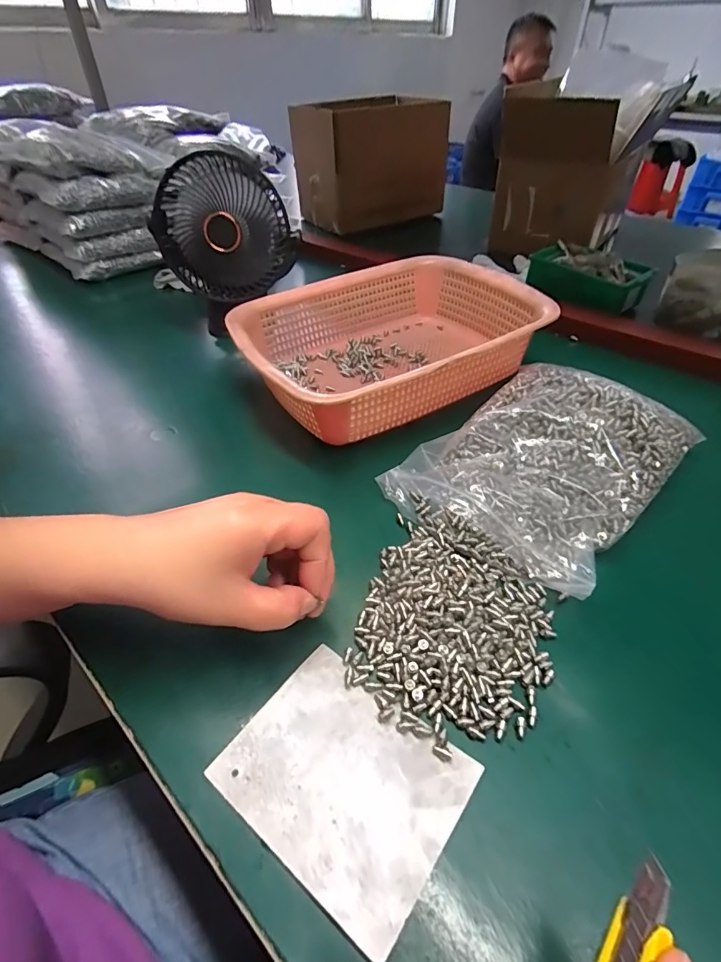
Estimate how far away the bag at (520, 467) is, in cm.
36.8
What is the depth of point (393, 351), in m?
0.440
